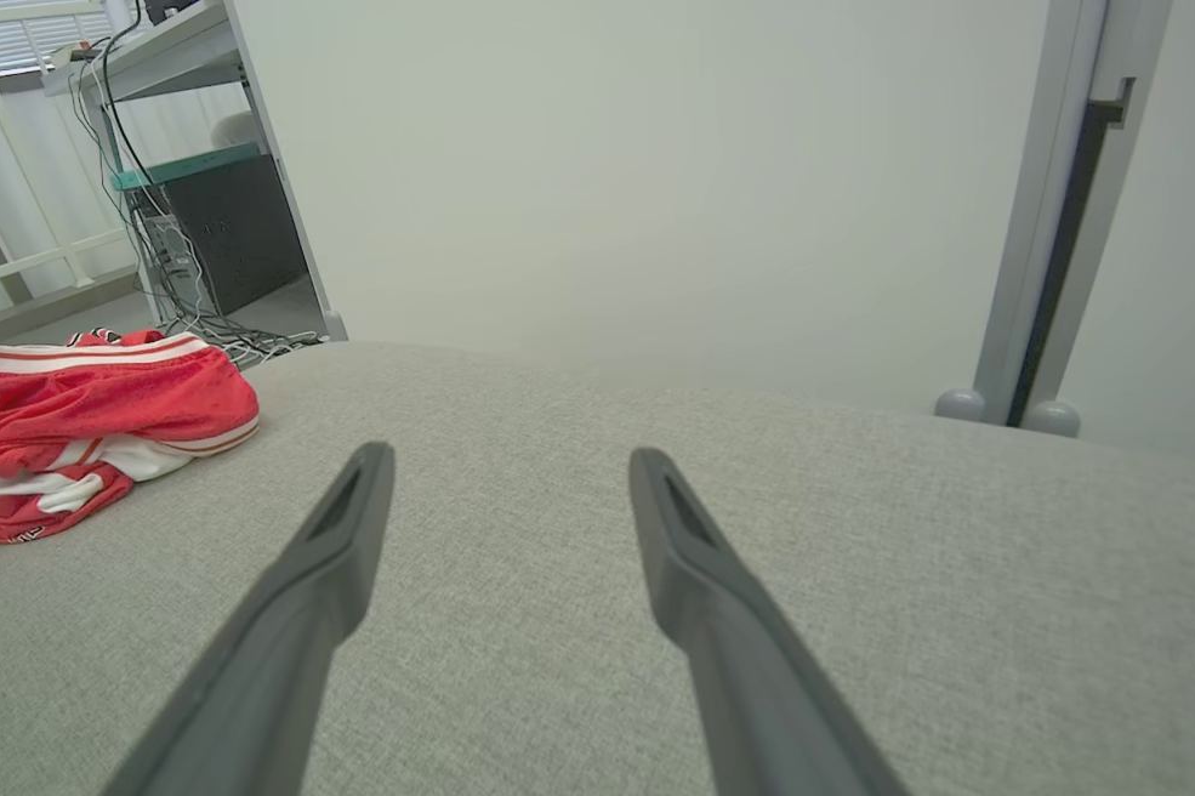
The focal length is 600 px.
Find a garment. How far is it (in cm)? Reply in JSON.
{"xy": [44, 426], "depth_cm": 34.2}
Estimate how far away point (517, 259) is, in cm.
81.1
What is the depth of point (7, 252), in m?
2.609
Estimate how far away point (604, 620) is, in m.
0.225
